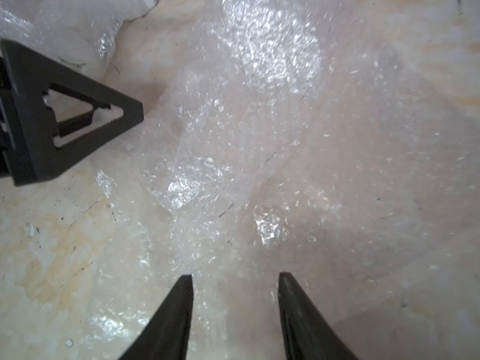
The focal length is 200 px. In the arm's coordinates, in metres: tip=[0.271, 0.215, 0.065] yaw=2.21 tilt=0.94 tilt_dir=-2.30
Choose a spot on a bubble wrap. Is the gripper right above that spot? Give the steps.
Bubble wrap: pixel (301, 161)
Where the gripper would land: (255, 288)
Offset right in the image ≈ 0.043 m
Offset up in the image ≈ 0.086 m
Image right, in the arm's axes = (cos(yaw), sin(yaw)) = (cos(2.21), sin(2.21)) = (-0.597, 0.803)
Image up, in the arm's axes = (-sin(yaw), cos(yaw)) = (-0.803, -0.597)
Move = offset right × image right + offset up × image up = 0.043 × (-0.597, 0.803) + 0.086 × (-0.803, -0.597) = (-0.095, -0.017) m
Goal = tip + move = (0.271, 0.215) + (-0.095, -0.017) = (0.176, 0.198) m
Length of the move = √((-0.095)² + (-0.017)²) = 0.097 m
Lined up (within 0.02 m)? 0.097 ≥ 0.02, so no
